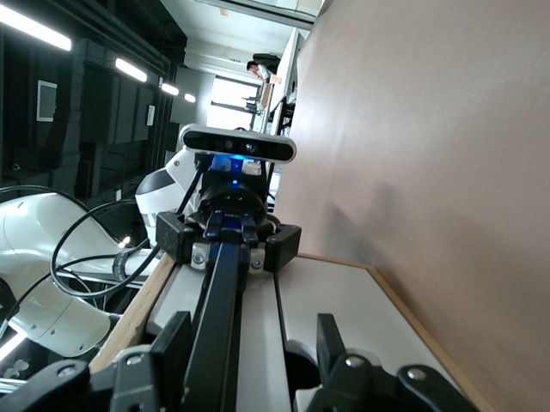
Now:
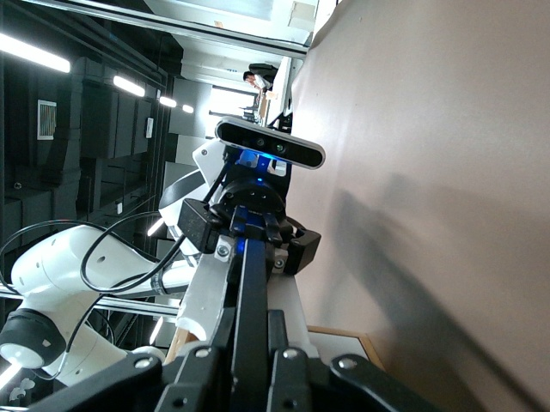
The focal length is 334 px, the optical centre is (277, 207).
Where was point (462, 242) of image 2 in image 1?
[495, 126]
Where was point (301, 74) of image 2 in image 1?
[306, 50]
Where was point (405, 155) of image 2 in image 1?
[424, 70]
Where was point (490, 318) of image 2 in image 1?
[530, 192]
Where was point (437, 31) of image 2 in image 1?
out of view
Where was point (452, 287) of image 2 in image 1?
[481, 179]
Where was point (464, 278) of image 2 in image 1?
[496, 163]
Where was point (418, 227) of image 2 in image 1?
[438, 135]
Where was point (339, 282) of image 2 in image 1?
[344, 229]
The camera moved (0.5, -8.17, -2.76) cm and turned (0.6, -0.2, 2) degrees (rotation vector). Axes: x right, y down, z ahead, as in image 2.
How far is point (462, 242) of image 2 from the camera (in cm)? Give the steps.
In image 1: (495, 126)
Lens distortion: small
With the camera's turn undone = (495, 126) rotated by (-0.6, 0.2, -2) degrees = (493, 122)
Shift in y = 122 - 242 = -120 px
Pixels from centre = 122 - 207 = -85 px
Depth = (focal length × move down - pixels from centre × move ahead) / shift = (334 × (-8.17) - (-85) × (-2.76)) / (-120) = (-2728.78 - 234.6) / (-120) = -2963.38 / (-120) = 24.7 cm
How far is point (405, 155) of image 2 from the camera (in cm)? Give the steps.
In image 1: (424, 70)
Lens distortion: small
With the camera's turn undone = (424, 70) rotated by (-0.6, 0.2, -2) degrees = (420, 69)
Shift in y = 69 - 155 = -86 px
Pixels from centre = 69 - 207 = -138 px
Depth = (focal length × move down - pixels from centre × move ahead) / shift = (334 × (-8.17) - (-138) × (-2.76)) / (-86) = (-2728.78 - 380.88) / (-86) = -3109.66 / (-86) = 36.2 cm
